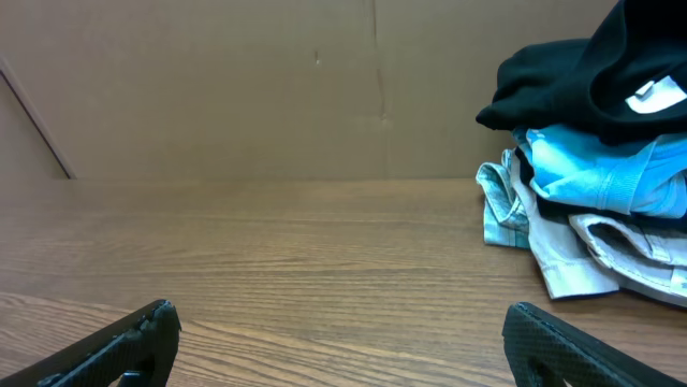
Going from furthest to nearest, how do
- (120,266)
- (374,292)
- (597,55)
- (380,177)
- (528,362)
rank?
(380,177), (120,266), (374,292), (597,55), (528,362)

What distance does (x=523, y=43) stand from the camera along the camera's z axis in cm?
48.2

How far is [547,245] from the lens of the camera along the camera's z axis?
1.085 feet

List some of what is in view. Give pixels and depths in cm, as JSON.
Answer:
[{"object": "brown wall", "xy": [321, 87], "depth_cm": 59.0}, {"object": "light blue shirt", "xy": [601, 171], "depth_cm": 28.1}]

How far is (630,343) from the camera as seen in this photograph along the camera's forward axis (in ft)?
0.916

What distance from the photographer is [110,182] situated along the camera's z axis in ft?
2.773

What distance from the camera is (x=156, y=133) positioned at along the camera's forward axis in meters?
0.738

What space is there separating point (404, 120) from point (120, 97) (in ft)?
1.908

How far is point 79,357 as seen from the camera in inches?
2.42

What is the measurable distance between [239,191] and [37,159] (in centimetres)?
62.2

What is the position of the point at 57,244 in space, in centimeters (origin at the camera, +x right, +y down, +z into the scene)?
(-47.7, 8.9, 58.1)

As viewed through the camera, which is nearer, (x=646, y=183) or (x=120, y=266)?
(x=646, y=183)

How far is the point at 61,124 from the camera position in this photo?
80.3cm

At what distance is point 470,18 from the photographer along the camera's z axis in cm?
48.3

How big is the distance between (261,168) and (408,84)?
1.097 ft

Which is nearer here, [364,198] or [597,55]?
[597,55]

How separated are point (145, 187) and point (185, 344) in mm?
545

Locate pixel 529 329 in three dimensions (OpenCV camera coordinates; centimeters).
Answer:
(4.5, 3.3, 8.3)
